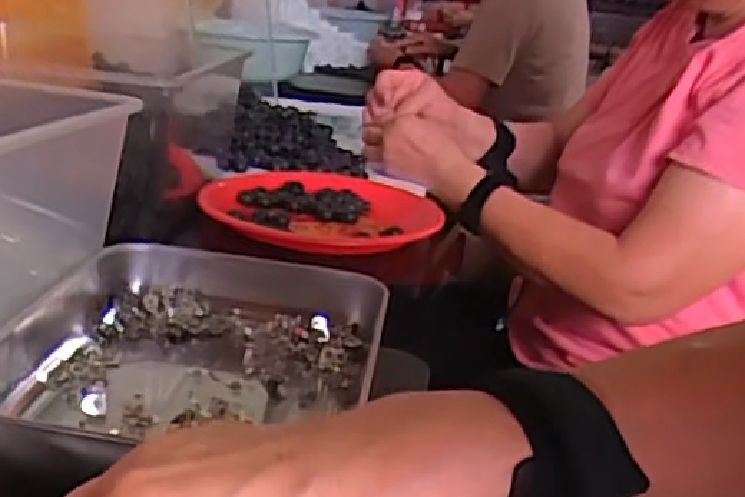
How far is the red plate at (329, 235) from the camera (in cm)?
82.0
